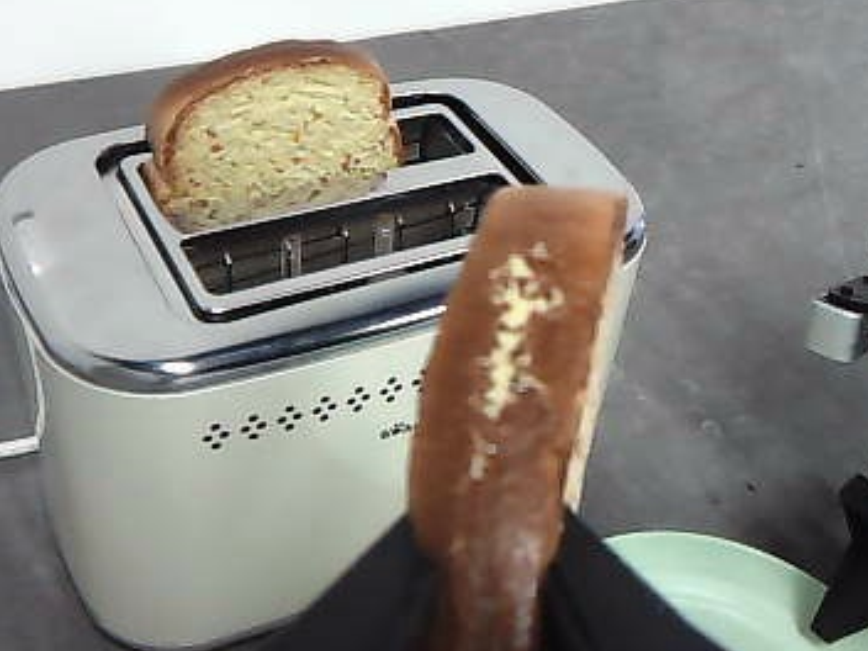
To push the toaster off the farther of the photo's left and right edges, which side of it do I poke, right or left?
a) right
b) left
b
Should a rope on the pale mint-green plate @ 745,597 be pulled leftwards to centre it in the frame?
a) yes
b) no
a
